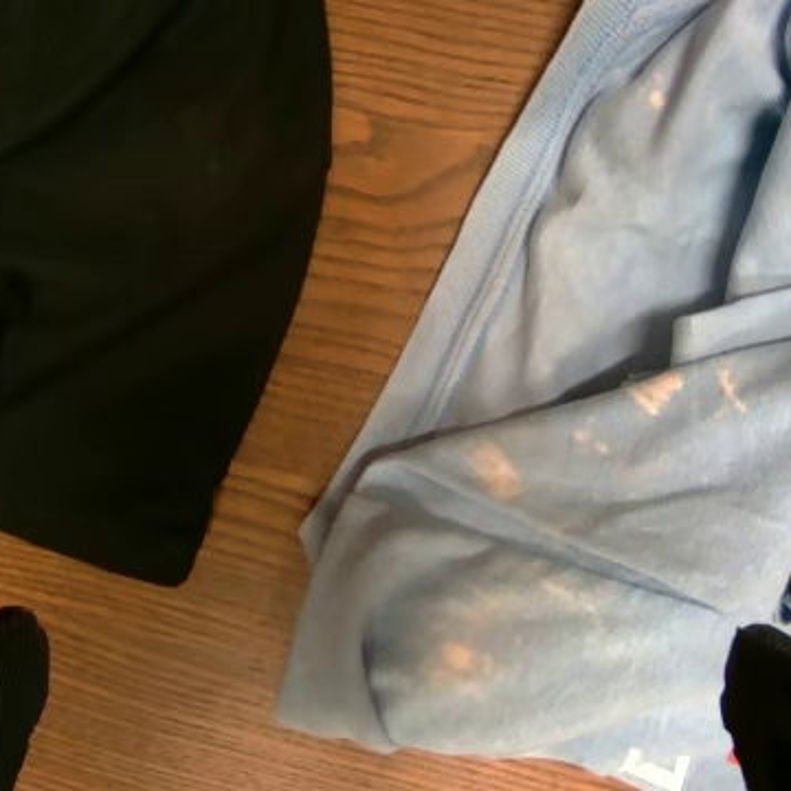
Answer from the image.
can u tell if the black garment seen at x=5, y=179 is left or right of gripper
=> Left.
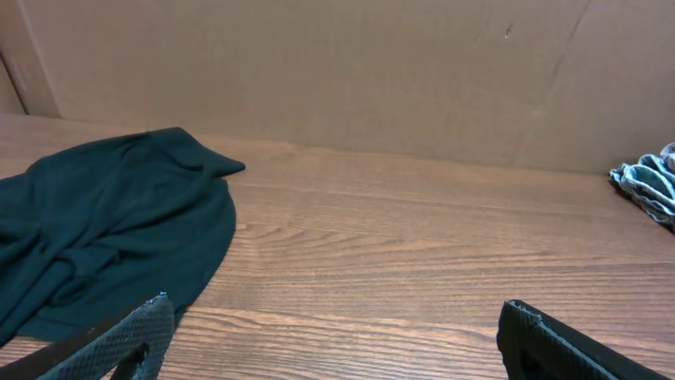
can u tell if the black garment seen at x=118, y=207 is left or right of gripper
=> Left.
